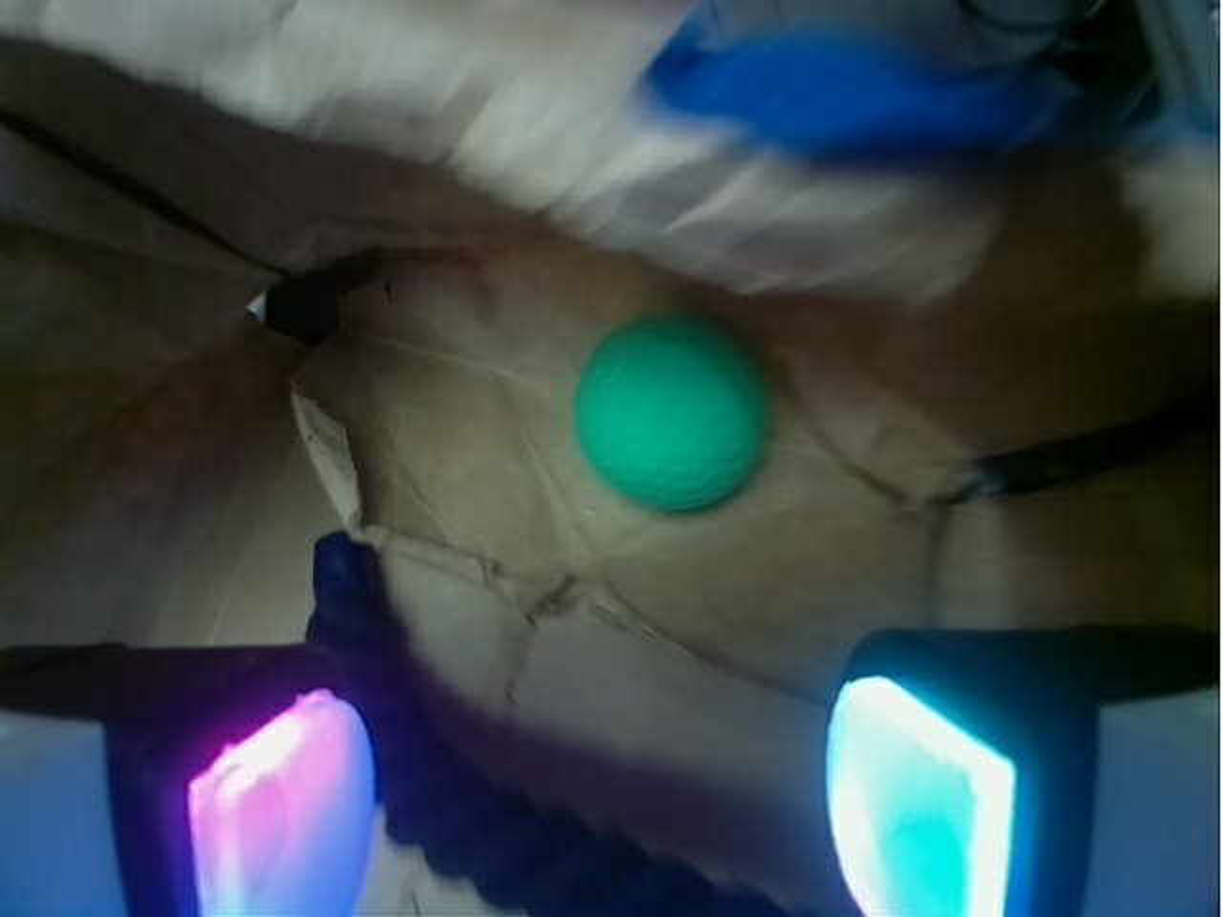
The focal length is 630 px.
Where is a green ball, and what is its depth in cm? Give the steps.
Location: (673, 415)
Endpoints: (584, 368), (762, 457)
Span in the image = √((762 − 584)² + (457 − 368)²) = 199 px
Physical span ≈ 4.0 cm
Distance from the camera = focal length × physical span ÷ span in the image = 630 × 4.0 ÷ 199 = 12.7 cm
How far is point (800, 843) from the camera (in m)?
0.12
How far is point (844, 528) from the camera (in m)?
0.14
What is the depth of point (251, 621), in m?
0.13
